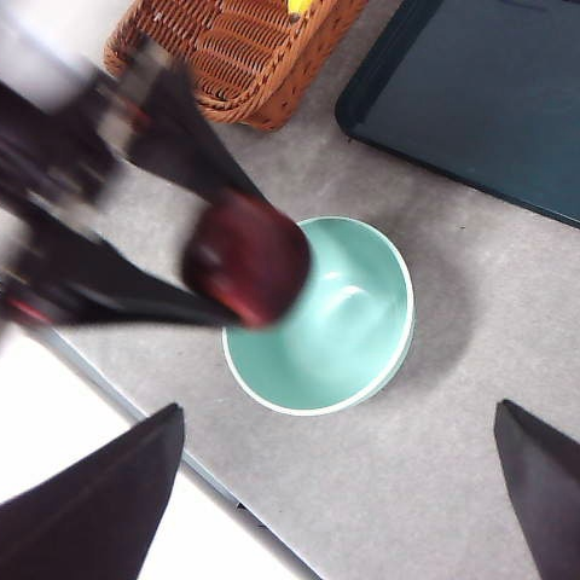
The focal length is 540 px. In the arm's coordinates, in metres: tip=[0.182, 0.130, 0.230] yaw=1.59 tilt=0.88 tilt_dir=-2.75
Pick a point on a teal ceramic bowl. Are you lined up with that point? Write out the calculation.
Teal ceramic bowl: at (342, 341)
Going straight down, the gripper lands at: (491, 493)
Offset right in the picture ≈ -0.086 m
Offset up in the picture ≈ 0.096 m
Picture right, in the arm's axes = (cos(yaw), sin(yaw)) = (cos(1.59), sin(1.59)) = (-0.019, 1.000)
Picture up, in the arm's axes = (-sin(yaw), cos(yaw)) = (-1.000, -0.019)
Move = offset right · picture right + offset up · picture up = -0.086 · (-0.019, 1.000) + 0.096 · (-1.000, -0.019) = (-0.094, -0.088) m
Goal = tip + move = (0.182, 0.130) + (-0.094, -0.088) = (0.088, 0.042) m
Length of the move = √((-0.094)² + (-0.088)²) = 0.129 m
Lined up (within 0.02 m)? 0.129 ≥ 0.02, so no
